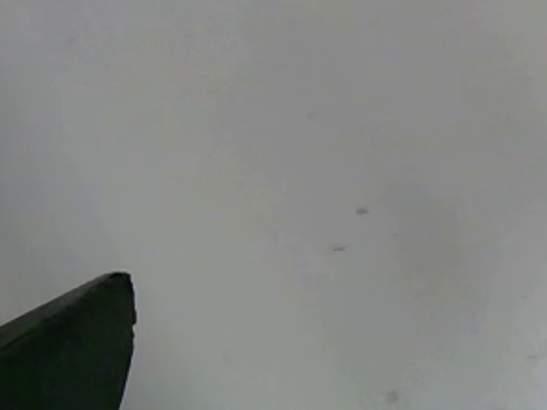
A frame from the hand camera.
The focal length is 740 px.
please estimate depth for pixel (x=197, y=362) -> 41.8 cm.
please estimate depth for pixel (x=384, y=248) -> 42.9 cm.
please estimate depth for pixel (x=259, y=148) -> 45.5 cm.
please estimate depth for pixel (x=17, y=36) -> 49.4 cm.
